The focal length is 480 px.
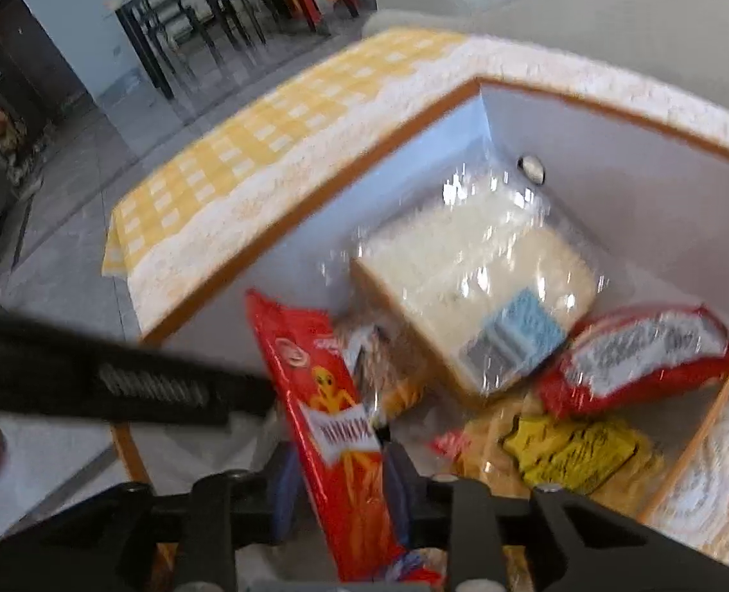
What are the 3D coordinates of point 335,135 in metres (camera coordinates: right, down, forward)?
(-0.032, -0.187, 0.539)

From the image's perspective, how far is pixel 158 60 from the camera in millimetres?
2671

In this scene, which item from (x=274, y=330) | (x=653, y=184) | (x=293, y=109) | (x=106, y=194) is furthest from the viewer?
(x=106, y=194)

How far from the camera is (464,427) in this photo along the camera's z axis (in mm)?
204

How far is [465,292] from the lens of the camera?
244mm

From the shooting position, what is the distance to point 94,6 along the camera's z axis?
10.968ft

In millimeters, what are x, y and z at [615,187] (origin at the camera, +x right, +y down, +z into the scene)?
(148, -67, 253)

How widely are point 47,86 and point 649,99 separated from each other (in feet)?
16.947

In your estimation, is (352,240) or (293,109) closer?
(352,240)

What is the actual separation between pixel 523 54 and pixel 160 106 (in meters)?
2.656

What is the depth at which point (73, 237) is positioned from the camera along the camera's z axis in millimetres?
1806

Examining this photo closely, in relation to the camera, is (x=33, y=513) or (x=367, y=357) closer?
(x=367, y=357)

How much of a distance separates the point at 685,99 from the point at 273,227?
0.434 metres

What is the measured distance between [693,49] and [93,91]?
4.787 metres

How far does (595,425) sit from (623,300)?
0.114 meters

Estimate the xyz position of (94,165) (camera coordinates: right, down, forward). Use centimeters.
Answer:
(-153.4, -78.4, 239.4)

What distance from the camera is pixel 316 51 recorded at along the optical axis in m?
2.114

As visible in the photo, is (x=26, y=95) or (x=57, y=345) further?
(x=26, y=95)

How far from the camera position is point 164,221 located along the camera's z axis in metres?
0.563

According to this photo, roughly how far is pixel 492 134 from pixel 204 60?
3.351 metres

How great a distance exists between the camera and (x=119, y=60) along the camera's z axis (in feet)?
12.297

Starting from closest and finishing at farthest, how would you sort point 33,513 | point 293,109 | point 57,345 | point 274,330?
point 57,345, point 274,330, point 293,109, point 33,513

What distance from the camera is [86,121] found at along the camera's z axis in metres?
3.498
